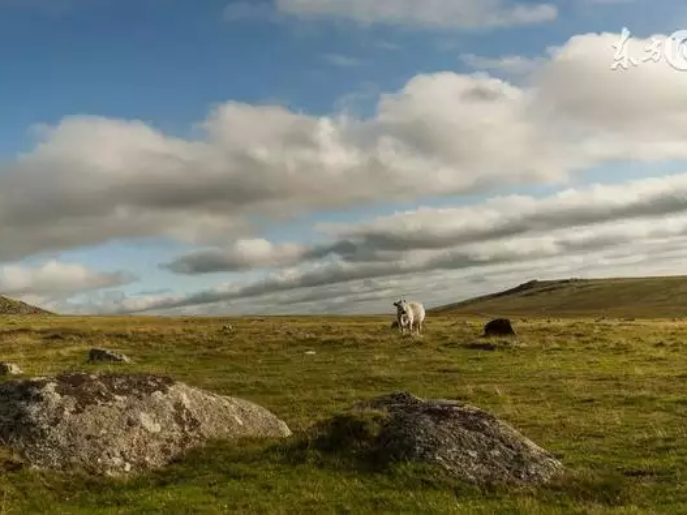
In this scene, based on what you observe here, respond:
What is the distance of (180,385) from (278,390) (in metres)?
11.5

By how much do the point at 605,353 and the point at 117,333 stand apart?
4032 centimetres

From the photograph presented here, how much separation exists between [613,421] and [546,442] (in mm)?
3821

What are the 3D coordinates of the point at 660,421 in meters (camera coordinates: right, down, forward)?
(10.07, 5.23, 23.43)

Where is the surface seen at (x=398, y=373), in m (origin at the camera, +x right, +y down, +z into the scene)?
(2.67, 5.67, 35.56)

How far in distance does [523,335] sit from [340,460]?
42232 mm

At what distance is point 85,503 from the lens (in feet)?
48.3

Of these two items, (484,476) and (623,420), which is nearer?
(484,476)

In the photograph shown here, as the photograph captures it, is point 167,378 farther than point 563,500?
Yes

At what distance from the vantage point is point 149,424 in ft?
59.1

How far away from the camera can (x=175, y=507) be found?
552 inches

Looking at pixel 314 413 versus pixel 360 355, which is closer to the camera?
pixel 314 413

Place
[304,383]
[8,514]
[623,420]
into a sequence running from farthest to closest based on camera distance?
[304,383] → [623,420] → [8,514]

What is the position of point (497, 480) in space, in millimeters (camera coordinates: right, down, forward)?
(3264, 4738, 15541)

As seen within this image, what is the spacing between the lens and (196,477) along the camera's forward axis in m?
16.3

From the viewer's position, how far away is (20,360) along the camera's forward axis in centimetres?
4263

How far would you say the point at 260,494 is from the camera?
590 inches

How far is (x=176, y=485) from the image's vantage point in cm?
1573

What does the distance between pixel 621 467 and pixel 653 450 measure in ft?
7.63

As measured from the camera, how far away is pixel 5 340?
56.1 meters

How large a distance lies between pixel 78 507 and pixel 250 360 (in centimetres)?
2837

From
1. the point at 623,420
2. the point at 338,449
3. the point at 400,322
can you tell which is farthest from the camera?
the point at 400,322

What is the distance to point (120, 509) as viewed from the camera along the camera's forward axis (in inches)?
553
